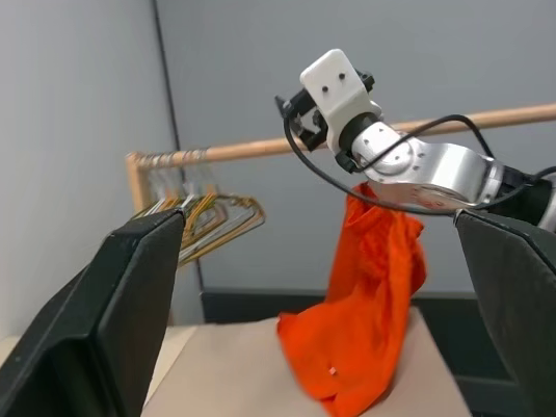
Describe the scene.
A silver and white robot arm with a black cable reaches in from the right, beside a bright orange piece of fabric hanging over a beige surface. Behind it, a wooden rail holds a cluster of hangers at its left end, against plain grey walls. Dark gripper fingers show at the left and right edges of the photo.

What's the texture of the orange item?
Soft, creased and folded fabric

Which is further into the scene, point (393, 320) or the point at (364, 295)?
That would be the point at (364, 295).

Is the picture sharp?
No, it's slightly soft

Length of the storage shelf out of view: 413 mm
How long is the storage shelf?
The storage shelf is 413 mm long.

